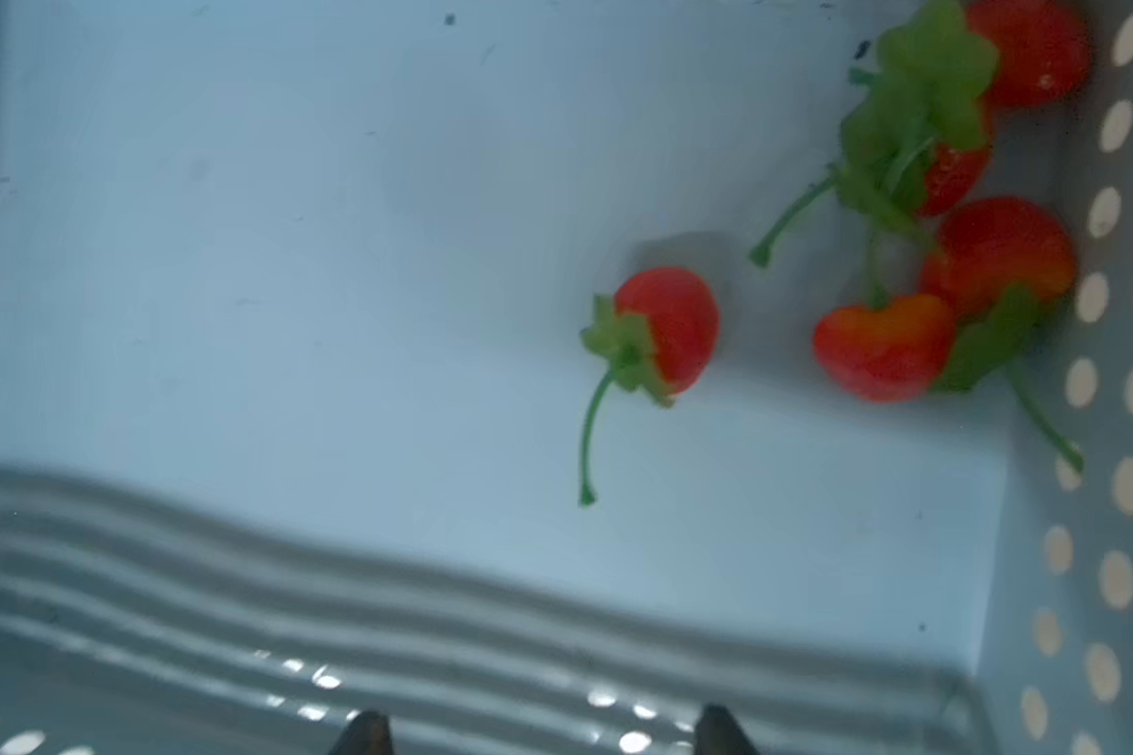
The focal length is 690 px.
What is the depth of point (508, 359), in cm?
17.4
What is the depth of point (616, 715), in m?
0.170
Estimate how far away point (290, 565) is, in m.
0.187
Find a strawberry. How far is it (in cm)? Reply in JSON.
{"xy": [885, 351], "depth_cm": 14.3}
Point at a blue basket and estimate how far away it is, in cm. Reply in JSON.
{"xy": [288, 64], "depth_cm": 18.4}
